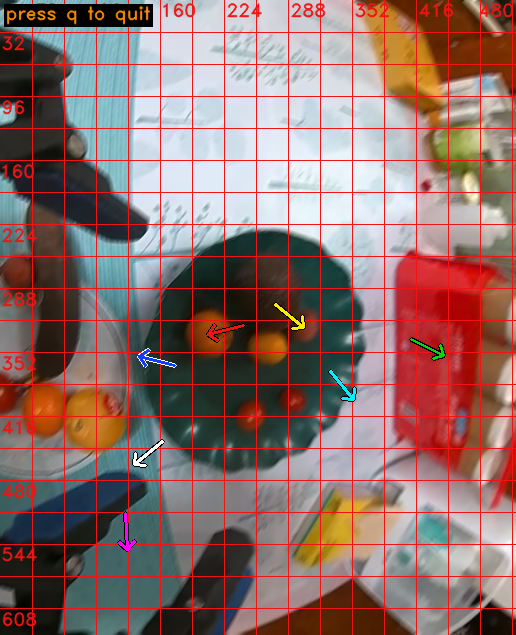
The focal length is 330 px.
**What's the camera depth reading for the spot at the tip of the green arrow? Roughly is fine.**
341 mm

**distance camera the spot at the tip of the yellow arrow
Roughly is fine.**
309 mm

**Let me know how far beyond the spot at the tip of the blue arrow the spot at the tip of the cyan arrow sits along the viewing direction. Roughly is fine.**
139 mm

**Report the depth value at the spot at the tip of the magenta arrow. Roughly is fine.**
286 mm

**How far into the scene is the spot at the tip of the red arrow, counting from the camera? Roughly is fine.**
260 mm

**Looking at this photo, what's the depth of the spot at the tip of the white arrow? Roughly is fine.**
279 mm

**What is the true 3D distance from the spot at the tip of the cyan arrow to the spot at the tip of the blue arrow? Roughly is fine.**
281 mm

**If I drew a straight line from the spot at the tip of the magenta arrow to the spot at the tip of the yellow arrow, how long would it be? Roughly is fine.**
326 mm

